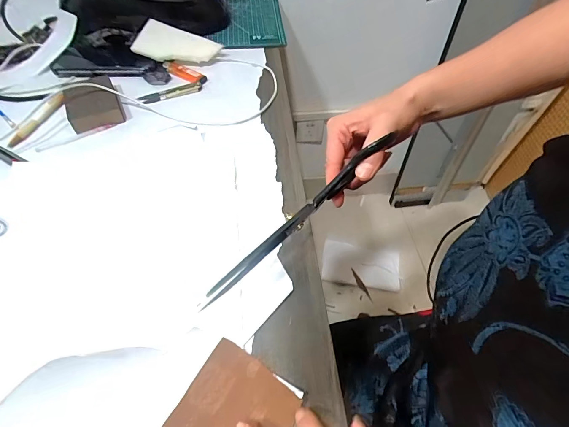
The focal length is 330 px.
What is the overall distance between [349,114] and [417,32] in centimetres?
71.8

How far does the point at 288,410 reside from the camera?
26.9cm

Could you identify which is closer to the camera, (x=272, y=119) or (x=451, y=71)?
(x=451, y=71)

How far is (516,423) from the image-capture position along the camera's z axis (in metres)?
0.156

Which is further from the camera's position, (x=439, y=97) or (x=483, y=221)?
(x=439, y=97)

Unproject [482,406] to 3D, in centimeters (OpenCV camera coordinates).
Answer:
(10.5, 10.2, 17.6)

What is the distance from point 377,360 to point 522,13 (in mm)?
922

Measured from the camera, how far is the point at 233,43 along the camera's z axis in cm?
65.1

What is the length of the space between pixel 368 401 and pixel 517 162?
3.634 ft

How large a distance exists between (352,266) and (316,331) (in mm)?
859

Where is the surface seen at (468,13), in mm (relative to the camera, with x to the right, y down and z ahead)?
(444, -481, 801)

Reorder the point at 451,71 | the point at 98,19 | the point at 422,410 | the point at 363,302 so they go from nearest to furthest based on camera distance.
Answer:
the point at 422,410 → the point at 451,71 → the point at 98,19 → the point at 363,302

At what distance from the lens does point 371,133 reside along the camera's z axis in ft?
1.021

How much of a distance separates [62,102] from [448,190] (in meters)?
1.263

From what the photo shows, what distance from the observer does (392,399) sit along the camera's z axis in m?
0.343

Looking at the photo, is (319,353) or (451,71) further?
(451,71)

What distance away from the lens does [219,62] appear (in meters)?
0.587

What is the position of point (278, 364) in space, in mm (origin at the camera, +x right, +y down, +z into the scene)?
(-5, 135, 298)

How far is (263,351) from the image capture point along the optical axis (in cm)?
30.3

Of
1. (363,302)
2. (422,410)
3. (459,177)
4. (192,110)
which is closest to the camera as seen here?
(422,410)

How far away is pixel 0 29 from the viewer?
1.941ft

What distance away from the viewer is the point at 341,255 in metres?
1.160

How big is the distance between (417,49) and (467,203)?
68.9 cm
